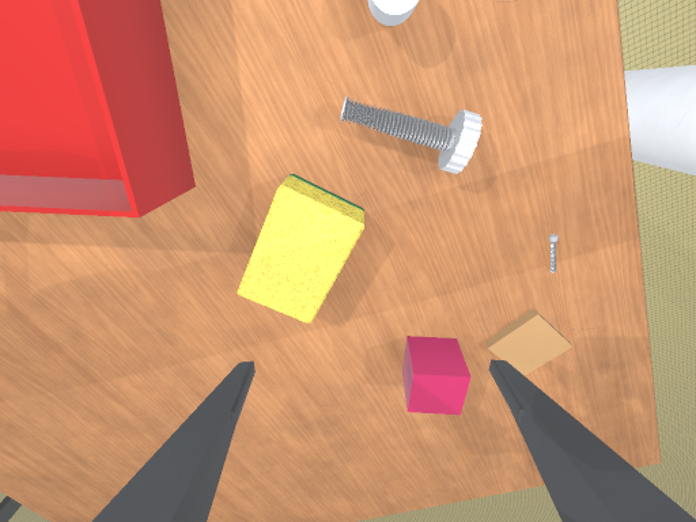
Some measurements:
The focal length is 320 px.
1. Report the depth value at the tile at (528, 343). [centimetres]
It's roughly 29.9 centimetres from the lens.
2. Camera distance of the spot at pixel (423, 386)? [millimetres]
277 millimetres or so.
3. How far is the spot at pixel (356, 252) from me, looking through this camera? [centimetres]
It's roughly 27.4 centimetres from the lens.
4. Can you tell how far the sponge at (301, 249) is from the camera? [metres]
It's 0.233 metres away.
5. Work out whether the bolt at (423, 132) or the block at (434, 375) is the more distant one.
The block is more distant.
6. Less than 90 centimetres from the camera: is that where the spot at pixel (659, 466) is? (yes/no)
No.
